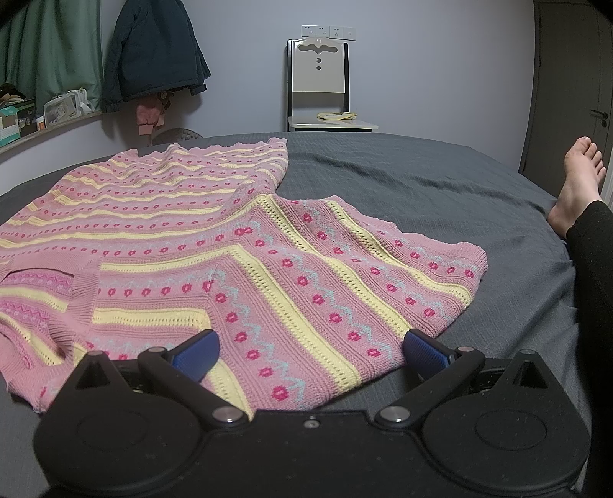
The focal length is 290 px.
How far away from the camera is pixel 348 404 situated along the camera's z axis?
12.3 centimetres

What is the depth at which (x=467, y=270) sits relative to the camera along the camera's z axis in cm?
17.6

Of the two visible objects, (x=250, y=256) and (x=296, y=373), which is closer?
(x=296, y=373)

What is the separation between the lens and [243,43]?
1.23 metres

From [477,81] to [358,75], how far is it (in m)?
0.89

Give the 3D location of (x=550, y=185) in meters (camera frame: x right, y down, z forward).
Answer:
(1.809, -0.610, 1.519)

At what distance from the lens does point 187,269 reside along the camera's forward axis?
190mm

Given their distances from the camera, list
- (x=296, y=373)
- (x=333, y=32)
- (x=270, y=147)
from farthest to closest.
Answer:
(x=333, y=32) → (x=270, y=147) → (x=296, y=373)

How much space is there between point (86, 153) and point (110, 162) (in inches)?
37.76

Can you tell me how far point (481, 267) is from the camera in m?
0.18

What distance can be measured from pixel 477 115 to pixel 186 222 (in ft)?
6.90

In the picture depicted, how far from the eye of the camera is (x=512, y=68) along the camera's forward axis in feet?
4.34

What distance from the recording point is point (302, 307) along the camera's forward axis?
15.8 centimetres

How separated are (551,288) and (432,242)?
0.12 metres

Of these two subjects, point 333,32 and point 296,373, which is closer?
point 296,373

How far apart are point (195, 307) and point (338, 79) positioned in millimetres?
1645

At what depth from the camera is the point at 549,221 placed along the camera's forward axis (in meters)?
0.31

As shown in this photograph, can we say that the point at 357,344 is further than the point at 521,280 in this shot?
No

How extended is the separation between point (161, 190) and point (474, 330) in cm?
36.0

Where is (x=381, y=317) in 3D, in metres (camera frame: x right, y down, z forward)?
(0.039, 0.028, 0.153)

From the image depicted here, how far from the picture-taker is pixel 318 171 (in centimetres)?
37.9

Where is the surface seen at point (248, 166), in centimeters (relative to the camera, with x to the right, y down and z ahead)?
(-8.7, -14.1, 37.8)

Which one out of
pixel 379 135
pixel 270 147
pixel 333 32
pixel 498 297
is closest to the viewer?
pixel 498 297
